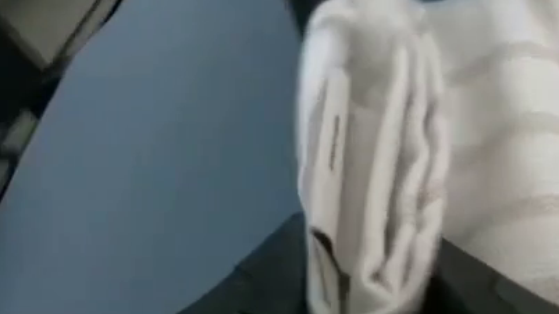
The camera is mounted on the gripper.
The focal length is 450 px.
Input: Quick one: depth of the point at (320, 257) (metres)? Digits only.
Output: 0.079
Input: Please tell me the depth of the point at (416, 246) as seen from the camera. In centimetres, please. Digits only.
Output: 8.3
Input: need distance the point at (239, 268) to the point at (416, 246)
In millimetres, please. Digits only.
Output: 33
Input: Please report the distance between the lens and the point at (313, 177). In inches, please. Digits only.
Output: 3.4
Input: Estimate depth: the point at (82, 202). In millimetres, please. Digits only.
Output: 196
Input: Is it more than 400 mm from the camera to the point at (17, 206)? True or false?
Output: false
